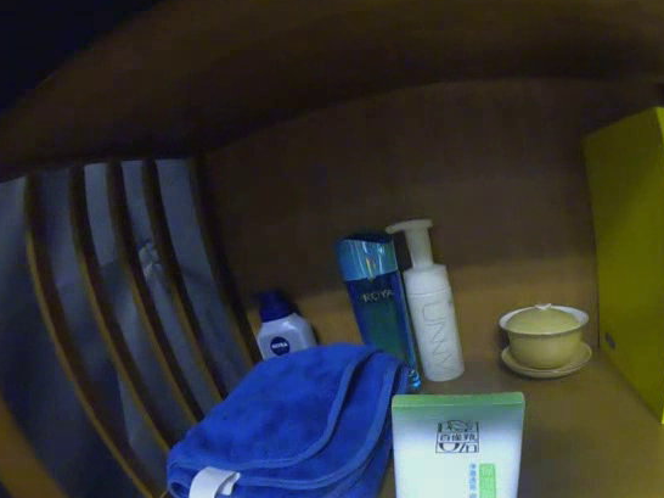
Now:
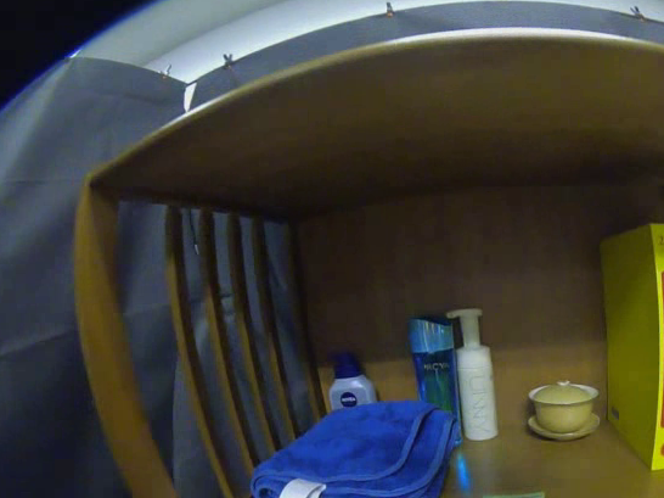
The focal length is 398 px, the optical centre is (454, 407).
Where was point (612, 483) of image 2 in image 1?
[611, 444]
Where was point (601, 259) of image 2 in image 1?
[584, 157]
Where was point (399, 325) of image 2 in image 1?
[330, 249]
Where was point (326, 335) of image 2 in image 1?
[250, 270]
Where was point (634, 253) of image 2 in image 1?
[634, 144]
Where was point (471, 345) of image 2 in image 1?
[421, 265]
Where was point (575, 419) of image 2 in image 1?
[561, 351]
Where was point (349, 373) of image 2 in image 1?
[278, 314]
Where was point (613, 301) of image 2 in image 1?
[603, 205]
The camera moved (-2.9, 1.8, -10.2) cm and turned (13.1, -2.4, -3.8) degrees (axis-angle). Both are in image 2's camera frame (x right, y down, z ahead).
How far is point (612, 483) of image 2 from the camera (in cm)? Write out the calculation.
Same point in image 1: (611, 444)
Lens distortion: too large to triangulate
Depth ≈ 35.7 cm
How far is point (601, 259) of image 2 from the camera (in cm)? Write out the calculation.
Same point in image 1: (584, 157)
Lens distortion: too large to triangulate
Depth ≈ 45.7 cm
